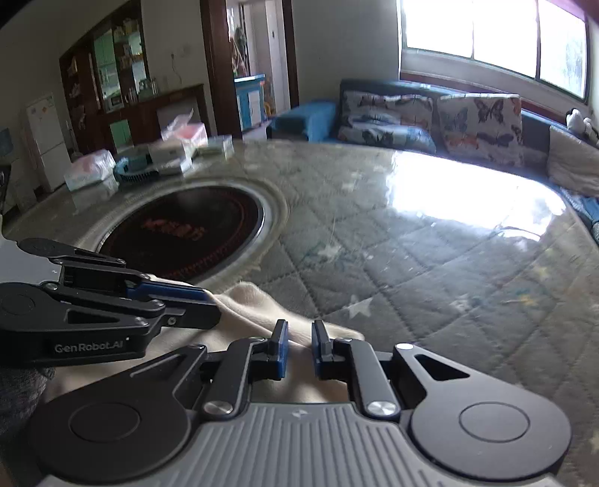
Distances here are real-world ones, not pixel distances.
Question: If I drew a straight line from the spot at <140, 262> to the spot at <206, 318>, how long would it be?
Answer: roughly 6.2 in

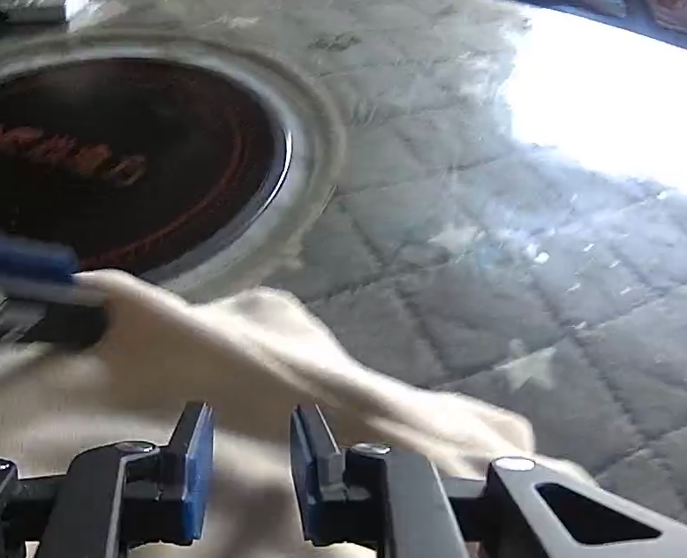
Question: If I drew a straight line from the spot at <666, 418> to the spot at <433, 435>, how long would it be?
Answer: roughly 4.1 in

